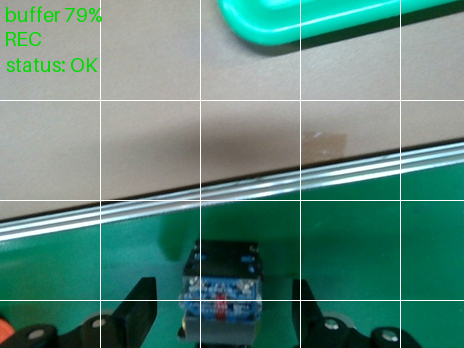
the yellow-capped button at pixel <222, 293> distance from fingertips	1.8 in
